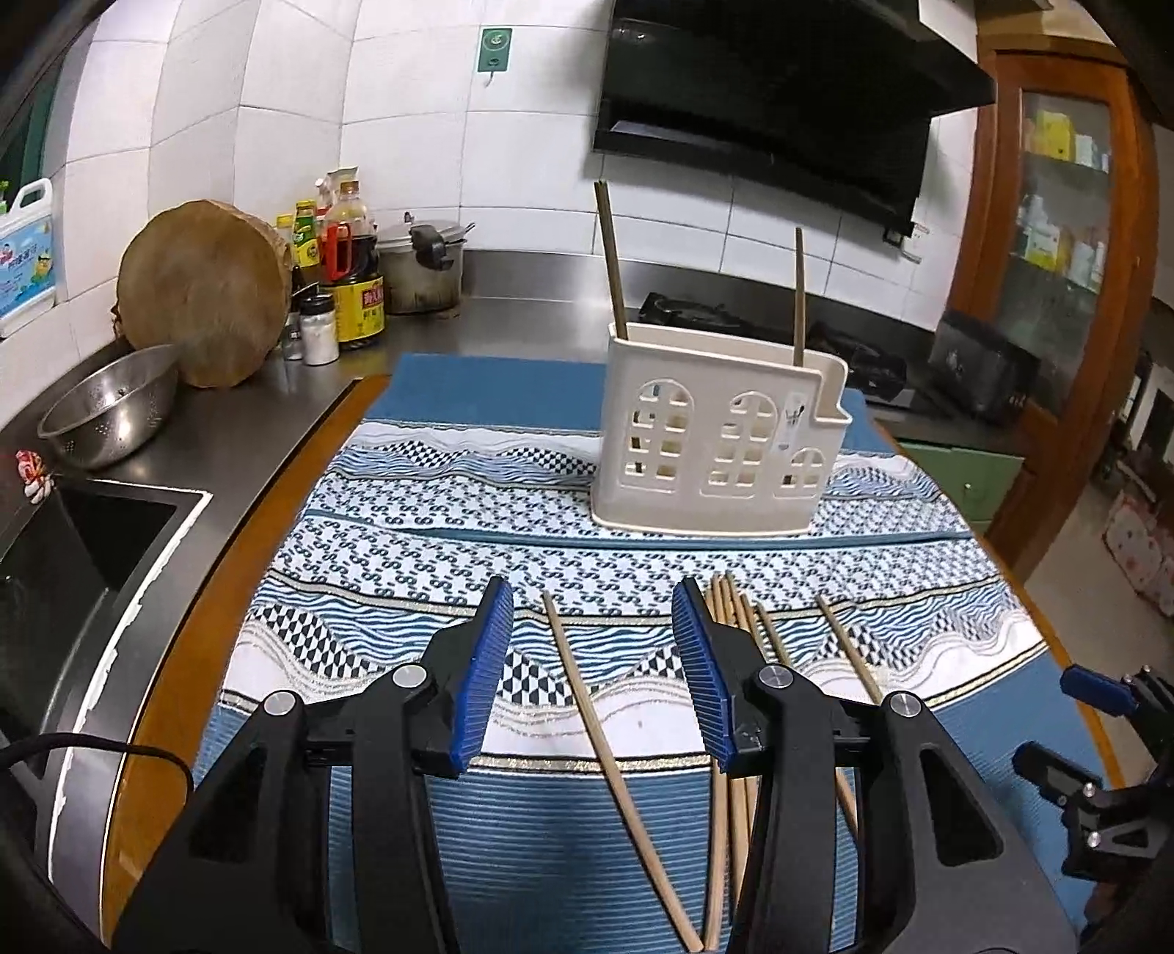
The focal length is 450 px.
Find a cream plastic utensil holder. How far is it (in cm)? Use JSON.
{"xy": [723, 439], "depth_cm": 30.1}
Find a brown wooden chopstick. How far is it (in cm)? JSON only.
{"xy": [646, 849], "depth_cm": 15.6}
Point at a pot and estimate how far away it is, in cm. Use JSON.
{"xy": [422, 256], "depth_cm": 71.6}
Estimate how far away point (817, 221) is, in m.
0.953
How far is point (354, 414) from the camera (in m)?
0.469
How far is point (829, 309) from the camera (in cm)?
107.2
